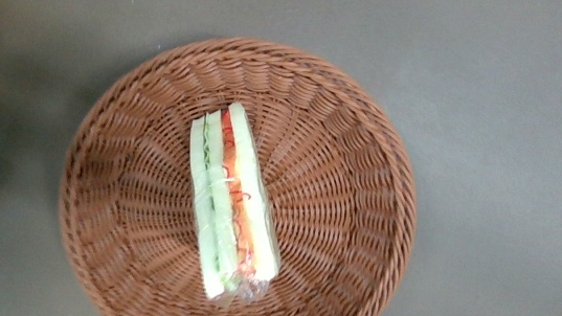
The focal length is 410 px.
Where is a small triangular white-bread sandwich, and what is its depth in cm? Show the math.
Location: (240, 256)
Edge pixels: (194, 208), (266, 197)
Span in pixels = sqrt((266 - 194)^2 + (208 - 197)^2) = 73 px
True span ≈ 5.2 cm
Depth = focal length * true span / span in pixels = 410 * 5.2 / 73 = 29.2 cm
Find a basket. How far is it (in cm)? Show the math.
Location: (335, 165)
Edge pixels: (66, 169), (410, 245)
Span in pixels = sqrt((410 - 66)^2 + (245 - 169)^2) = 352 px
True span ≈ 28.7 cm
Depth = focal length * true span / span in pixels = 410 * 28.7 / 352 = 33.4 cm
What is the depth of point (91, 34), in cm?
35.4
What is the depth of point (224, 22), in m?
0.346
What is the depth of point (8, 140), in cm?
38.3
